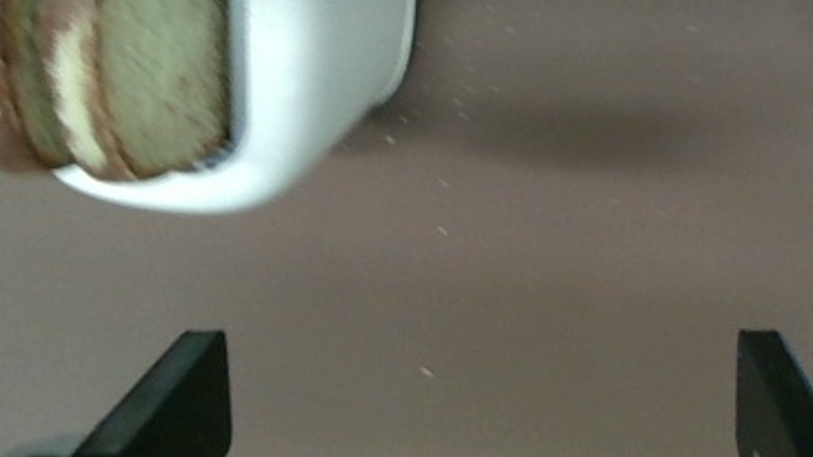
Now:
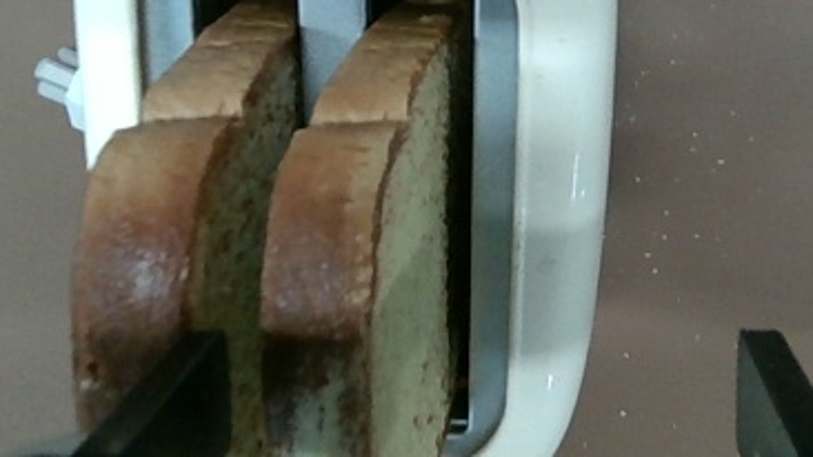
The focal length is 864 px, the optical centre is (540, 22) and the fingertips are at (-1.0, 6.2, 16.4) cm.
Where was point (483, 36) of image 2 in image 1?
out of view
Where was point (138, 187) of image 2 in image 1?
out of view
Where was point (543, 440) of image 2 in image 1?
[280, 151]
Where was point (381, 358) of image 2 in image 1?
[116, 34]
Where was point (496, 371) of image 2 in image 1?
[245, 99]
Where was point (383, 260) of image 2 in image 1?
out of view
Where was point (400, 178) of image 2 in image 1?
out of view
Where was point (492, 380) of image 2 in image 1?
[243, 106]
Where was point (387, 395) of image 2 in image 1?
[124, 60]
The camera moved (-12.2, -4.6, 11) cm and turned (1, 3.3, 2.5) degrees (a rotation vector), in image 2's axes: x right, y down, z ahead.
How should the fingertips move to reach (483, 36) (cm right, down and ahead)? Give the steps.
Match in image 1: out of view, so can't triangulate
Depth ~ 19.8 cm
Right of the camera = (x - centre x) * depth / focal length = (483 - 540) * 19.8 / 864 = -1.3 cm
Down from the camera = (y - centre y) * depth / focal length = (36 - 22) * 19.8 / 864 = 0.3 cm
From the fingertips = (right, down, depth) - fingertips = (-1.3, 0.3, 19.8) - (-1.0, 6.2, 16.4) = (-0.3, -5.9, 3.4) cm
If I closed now, would that point be between the fingertips? no
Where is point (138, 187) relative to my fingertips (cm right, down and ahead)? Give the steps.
Match in image 1: out of view, so can't triangulate
Depth ~ 14.7 cm
Right of the camera = (x - centre x) * depth / focal length = (138 - 540) * 14.7 / 864 = -6.8 cm
Down from the camera = (y - centre y) * depth / focal length = (187 - 22) * 14.7 / 864 = 2.8 cm
From the fingertips = (right, down, depth) - fingertips = (-6.8, 2.8, 14.7) - (-1.0, 6.2, 16.4) = (-5.8, -3.4, -1.7) cm
If I closed now, would that point be between the fingertips? no
